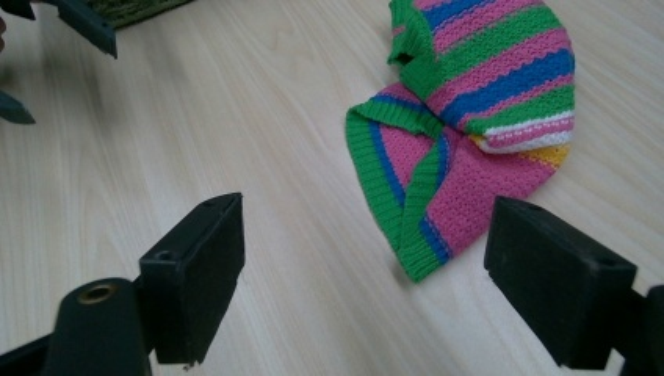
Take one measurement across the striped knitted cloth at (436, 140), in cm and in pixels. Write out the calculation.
Real size ≈ 12.8 cm
Edge pixels: (348, 140), (569, 140)
Size in the image = 569 − 348 = 221 px
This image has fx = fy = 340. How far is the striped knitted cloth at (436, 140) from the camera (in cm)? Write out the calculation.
Distance from the camera = focal length × real size ÷ size in the image = 340 × 12.8 ÷ 221 = 19.7 cm
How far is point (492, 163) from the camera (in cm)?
19.5
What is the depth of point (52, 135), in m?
0.267
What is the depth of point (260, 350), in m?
0.181
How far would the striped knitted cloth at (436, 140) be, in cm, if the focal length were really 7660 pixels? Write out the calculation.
Distance from the camera = focal length × real size ÷ size in the image = 7660 × 12.8 ÷ 221 = 443.7 cm
